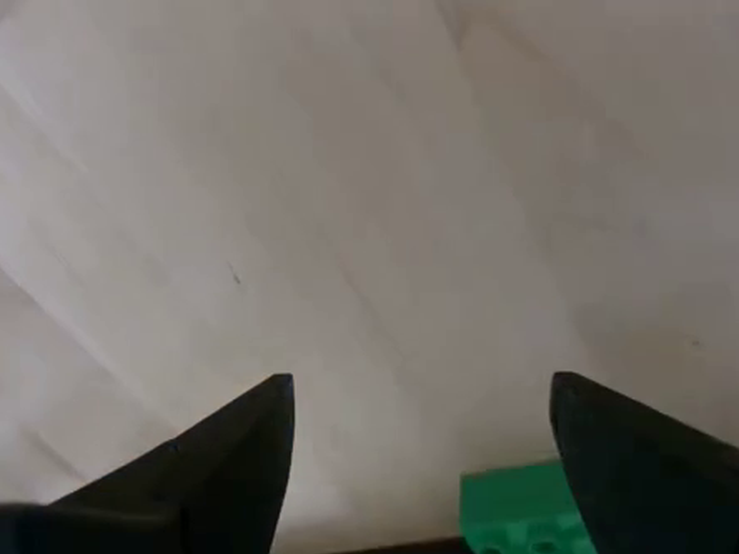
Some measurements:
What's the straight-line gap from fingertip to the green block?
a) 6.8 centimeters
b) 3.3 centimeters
a)
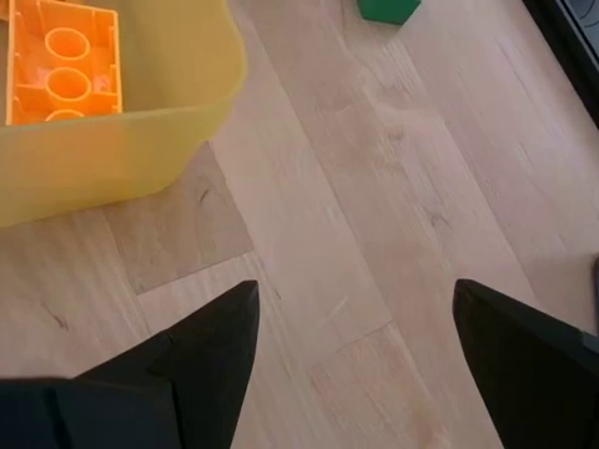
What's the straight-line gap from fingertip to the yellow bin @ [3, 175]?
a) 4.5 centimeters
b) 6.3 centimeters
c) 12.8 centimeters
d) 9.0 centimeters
d)
